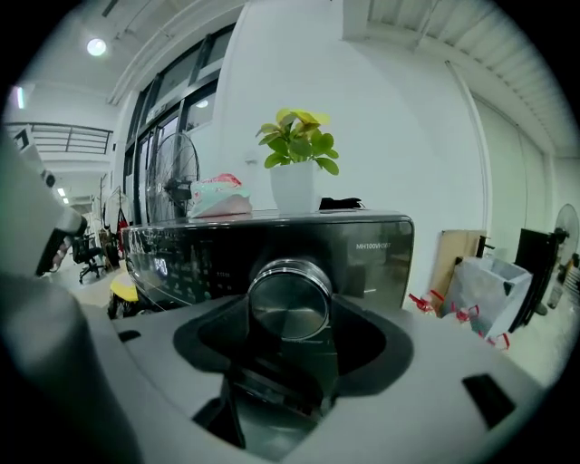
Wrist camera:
Depth check: which is nearer the camera, the surface at (278, 198) or the surface at (311, 233)?

The surface at (311, 233) is in front.

The dial at (288, 298) and the surface at (383, 156): which of them is farther from the lens?

The surface at (383, 156) is the farther one.

The surface at (320, 236) is how far from the camera?

About 0.101 m.

which one is more distant the surface at (288, 135) or the surface at (383, 241)

My answer is the surface at (288, 135).

Range to the surface at (399, 248)?

Looks like 0.092 m.

Please determine how far apart the dial at (288, 298) and the surface at (288, 135) are.

My estimate is 0.184 m.

